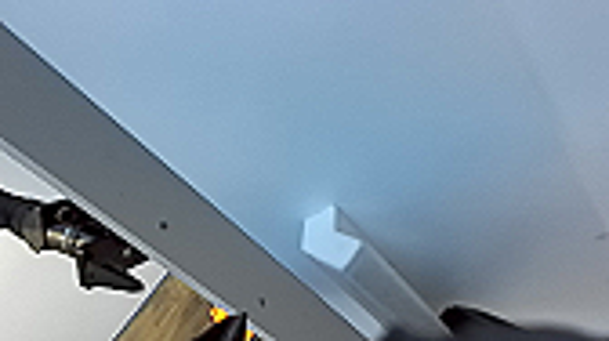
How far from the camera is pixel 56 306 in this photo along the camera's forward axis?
1797 millimetres

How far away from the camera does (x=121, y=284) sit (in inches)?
14.25

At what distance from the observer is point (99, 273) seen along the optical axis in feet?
1.198

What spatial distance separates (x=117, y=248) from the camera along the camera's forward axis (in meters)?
0.394

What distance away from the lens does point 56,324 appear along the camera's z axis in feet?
5.875

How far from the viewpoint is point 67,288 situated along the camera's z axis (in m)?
1.827

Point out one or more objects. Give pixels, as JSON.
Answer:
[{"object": "handle", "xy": [364, 266]}]

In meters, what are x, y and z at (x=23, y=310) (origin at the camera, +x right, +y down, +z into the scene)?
(-1.488, 0.748, 1.717)

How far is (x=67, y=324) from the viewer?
181.9cm

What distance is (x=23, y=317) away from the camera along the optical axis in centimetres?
171.6
